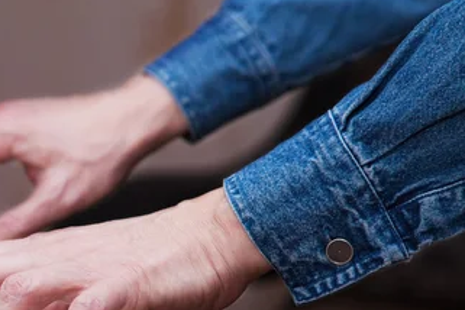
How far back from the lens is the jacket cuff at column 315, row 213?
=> roughly 107.4 cm
